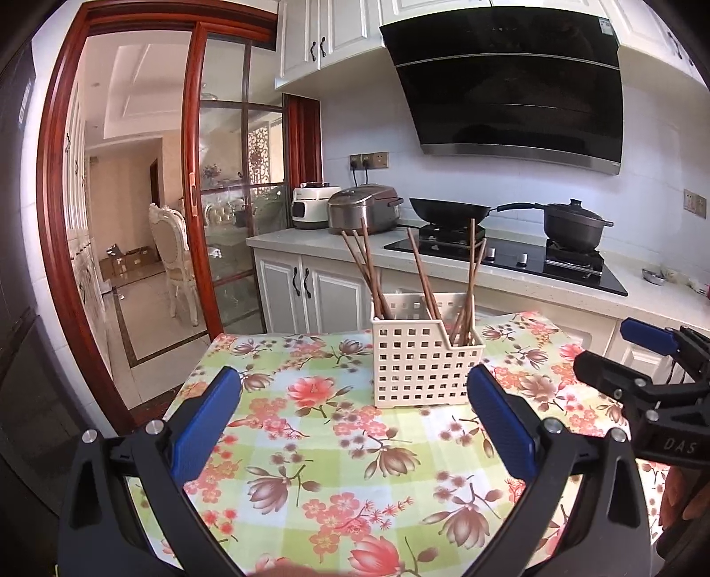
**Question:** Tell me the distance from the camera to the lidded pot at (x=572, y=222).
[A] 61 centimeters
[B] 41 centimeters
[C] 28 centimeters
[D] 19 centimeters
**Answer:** A

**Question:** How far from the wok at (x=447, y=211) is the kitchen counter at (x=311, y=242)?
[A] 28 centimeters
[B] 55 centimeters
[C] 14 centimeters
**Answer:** B

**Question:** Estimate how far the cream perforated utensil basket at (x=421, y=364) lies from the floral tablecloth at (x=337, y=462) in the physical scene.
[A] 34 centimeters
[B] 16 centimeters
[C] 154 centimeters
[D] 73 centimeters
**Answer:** B

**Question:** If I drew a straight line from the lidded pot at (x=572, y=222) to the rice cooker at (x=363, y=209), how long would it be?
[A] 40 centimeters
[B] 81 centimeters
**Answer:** B

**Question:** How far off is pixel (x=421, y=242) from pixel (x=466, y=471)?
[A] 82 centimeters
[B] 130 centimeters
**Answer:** A

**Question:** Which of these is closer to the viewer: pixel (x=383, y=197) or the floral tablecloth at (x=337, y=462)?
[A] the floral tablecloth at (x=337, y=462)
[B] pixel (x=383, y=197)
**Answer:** A

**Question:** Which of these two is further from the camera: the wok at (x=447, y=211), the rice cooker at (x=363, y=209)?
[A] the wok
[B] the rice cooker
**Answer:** B

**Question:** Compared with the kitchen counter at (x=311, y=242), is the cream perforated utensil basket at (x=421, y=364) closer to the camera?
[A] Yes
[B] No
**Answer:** A

